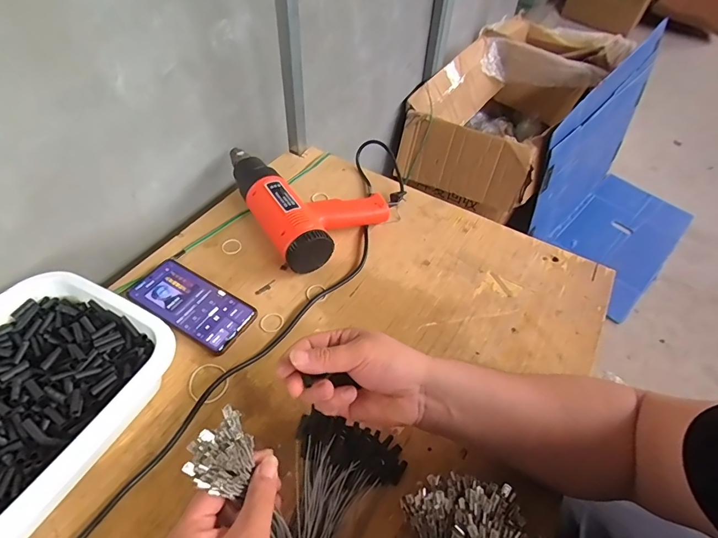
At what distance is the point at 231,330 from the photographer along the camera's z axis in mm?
501

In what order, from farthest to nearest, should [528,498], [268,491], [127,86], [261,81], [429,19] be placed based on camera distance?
[429,19], [261,81], [127,86], [528,498], [268,491]

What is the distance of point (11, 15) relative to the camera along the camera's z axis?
396 mm

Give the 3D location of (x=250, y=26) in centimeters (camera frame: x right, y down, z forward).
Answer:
(-18.1, -40.5, 66.4)

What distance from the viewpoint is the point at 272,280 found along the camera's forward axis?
1.855ft

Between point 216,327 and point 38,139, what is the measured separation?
29.6 centimetres

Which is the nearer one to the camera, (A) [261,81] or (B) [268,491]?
(B) [268,491]

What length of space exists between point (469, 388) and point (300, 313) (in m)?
0.25

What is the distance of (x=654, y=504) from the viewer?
36.9 cm

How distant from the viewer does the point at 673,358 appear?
1.31 m

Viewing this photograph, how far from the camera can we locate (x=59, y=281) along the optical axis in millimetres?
459

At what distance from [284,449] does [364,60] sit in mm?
948

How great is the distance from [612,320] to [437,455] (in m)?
1.23

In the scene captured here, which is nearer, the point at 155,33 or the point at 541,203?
the point at 155,33

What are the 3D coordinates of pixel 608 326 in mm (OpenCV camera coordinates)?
(846, 194, 1351)

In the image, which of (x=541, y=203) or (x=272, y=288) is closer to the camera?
(x=272, y=288)

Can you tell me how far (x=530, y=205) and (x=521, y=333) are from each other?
37.09 inches

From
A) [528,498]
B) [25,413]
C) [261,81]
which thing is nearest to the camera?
[25,413]

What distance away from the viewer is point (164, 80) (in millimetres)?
561

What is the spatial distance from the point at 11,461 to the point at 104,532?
10.4 cm

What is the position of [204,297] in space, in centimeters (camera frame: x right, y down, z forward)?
(-20.5, 3.8, 53.0)

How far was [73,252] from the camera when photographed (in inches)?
21.03

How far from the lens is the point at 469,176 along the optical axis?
4.341 ft
